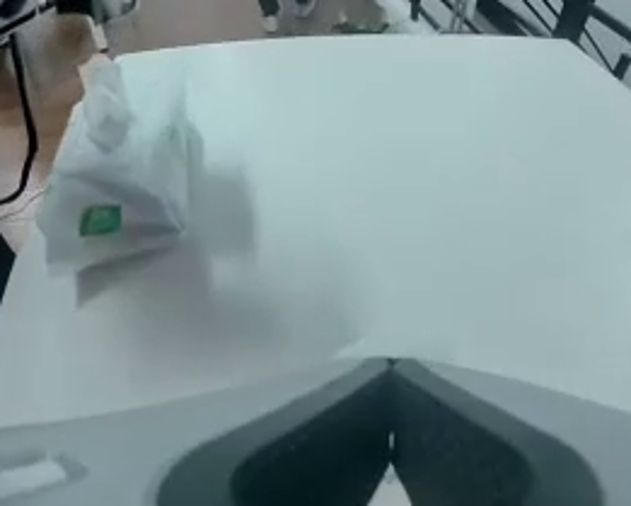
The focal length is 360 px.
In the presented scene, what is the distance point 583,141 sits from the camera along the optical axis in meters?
0.349

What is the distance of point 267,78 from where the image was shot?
43.3 centimetres

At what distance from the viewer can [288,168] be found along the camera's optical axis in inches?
13.55

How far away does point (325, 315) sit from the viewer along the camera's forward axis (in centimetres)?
26.6

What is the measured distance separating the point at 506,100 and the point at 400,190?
0.744 ft

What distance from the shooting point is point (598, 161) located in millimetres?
328

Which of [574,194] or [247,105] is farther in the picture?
[247,105]

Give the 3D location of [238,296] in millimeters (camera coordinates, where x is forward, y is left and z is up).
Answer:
(279, 57, -32)

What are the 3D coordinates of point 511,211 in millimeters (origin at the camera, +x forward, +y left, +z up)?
(299, -175, 32)

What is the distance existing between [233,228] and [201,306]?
0.069 m

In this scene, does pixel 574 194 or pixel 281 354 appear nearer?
pixel 281 354

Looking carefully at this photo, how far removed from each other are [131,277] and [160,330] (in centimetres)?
5.2

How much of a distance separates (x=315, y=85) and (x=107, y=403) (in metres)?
0.379

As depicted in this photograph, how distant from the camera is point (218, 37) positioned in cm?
205.6

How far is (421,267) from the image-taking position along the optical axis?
27.8 centimetres

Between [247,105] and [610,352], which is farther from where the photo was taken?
[247,105]

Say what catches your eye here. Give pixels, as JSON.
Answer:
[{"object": "pack", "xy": [114, 190]}]

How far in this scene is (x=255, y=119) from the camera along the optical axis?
0.388 metres
